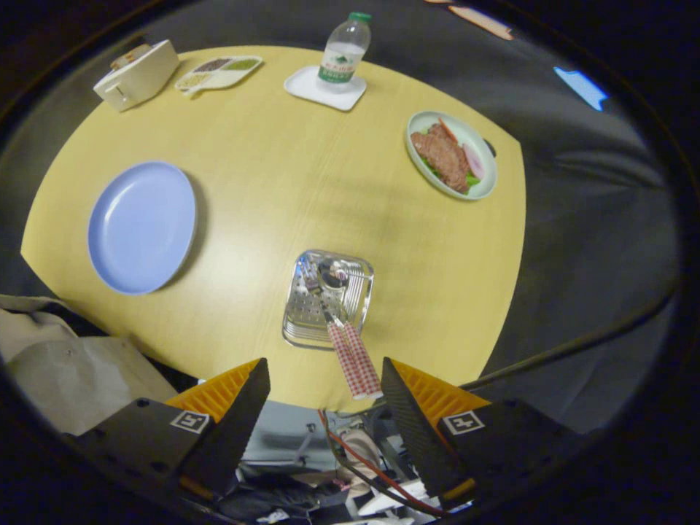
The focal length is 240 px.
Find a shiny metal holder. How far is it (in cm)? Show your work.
Pixel: (308, 321)
Edges: (288, 294), (367, 309)
Span in pixels = √((367 - 288)² + (309 - 294)²) = 80 px
Actual span ≈ 11.3 cm
Depth = focal length × actual span / span in pixels = 240 × 11.3 / 80 = 33.9 cm
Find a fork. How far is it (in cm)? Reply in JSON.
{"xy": [337, 332], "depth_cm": 24.4}
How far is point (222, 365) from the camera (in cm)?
30.8
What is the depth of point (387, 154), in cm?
33.8
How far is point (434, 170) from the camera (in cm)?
33.3
